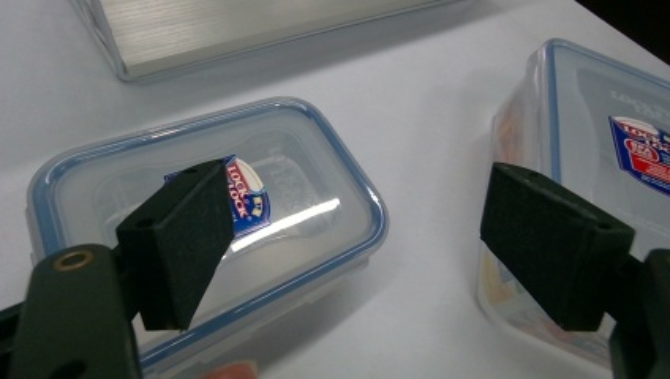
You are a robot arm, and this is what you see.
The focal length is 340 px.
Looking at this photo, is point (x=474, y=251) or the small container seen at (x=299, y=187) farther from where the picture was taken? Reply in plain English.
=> As for point (x=474, y=251) and the small container seen at (x=299, y=187), the farther away is point (x=474, y=251).
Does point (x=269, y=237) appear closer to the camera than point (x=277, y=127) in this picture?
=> Yes.
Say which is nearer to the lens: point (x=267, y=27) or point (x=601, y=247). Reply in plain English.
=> In the comparison between point (x=267, y=27) and point (x=601, y=247), the closer to the camera is point (x=601, y=247).
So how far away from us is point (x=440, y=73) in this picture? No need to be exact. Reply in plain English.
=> The estimated depth of point (x=440, y=73) from the camera is 30cm.
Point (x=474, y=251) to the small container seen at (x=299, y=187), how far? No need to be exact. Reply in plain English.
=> Taking depth into account, point (x=474, y=251) and the small container seen at (x=299, y=187) are 12cm apart.
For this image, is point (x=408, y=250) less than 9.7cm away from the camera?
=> No.
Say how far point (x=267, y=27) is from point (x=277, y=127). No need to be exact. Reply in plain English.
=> The straight-line distance between point (x=267, y=27) and point (x=277, y=127) is 14cm.
